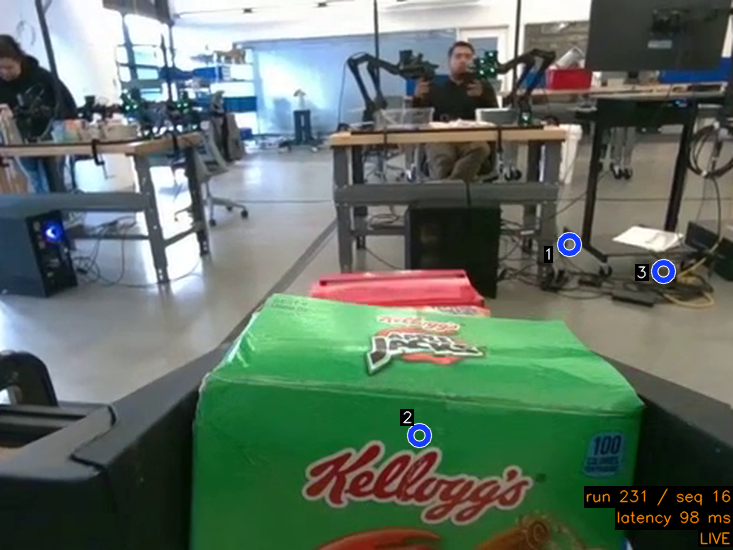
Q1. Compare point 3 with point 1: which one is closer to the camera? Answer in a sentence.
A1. In this photo, of point 3 and point 1, the one closer to the camera is point 3.

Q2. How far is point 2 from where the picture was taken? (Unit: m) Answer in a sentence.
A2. Seen from the camera, point 2 lies at a depth of 0.08 metres.

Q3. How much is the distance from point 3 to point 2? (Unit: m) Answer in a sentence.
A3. Point 3 and point 2 sit about 3.15 metres from each other.

